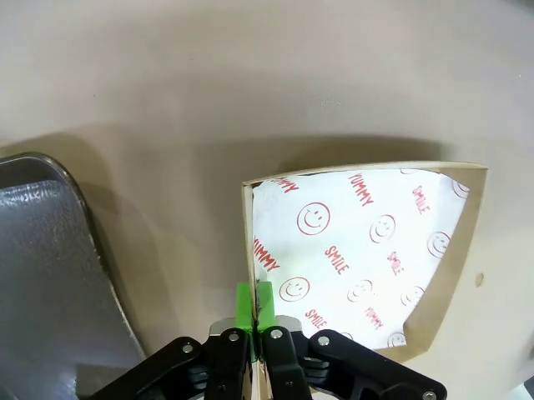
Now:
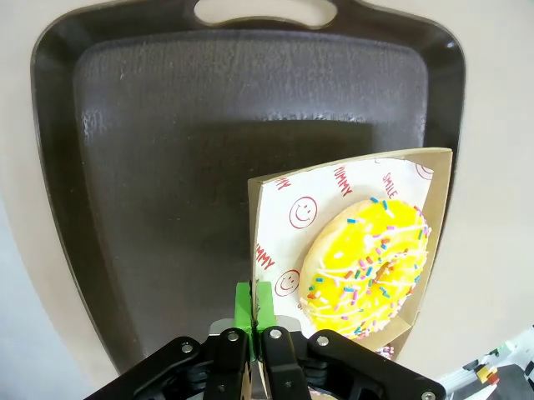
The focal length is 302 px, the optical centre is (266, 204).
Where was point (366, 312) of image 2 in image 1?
out of view
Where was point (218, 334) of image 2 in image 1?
on the gripper
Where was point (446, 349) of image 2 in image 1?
out of view
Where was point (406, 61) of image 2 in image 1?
[51, 199]
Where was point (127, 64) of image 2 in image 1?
out of view
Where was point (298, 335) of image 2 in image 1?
on the gripper
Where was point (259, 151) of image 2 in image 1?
out of view
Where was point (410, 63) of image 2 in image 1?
[56, 201]
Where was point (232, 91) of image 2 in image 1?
out of view
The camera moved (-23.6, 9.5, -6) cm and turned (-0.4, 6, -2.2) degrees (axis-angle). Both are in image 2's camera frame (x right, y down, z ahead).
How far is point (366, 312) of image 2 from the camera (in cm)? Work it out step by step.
Same point in image 1: out of view, so can't triangulate
Estimated depth: about 16.7 cm
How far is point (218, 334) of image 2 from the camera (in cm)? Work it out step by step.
Same point in image 1: it moves with the camera, so can't triangulate
Estimated depth: about 9.9 cm
